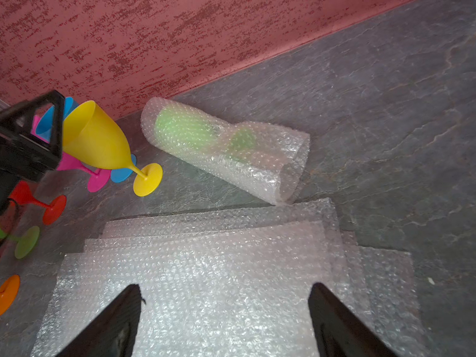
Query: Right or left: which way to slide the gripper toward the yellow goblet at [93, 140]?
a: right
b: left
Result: b
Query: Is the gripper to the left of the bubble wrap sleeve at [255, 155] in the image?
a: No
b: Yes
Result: b
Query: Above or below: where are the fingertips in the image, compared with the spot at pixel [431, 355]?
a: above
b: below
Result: a
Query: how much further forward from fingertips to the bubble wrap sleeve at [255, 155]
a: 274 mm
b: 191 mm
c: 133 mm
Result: b
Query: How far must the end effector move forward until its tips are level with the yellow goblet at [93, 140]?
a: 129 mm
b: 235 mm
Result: b
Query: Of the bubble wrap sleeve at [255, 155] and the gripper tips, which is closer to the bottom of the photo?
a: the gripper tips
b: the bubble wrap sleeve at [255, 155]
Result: a
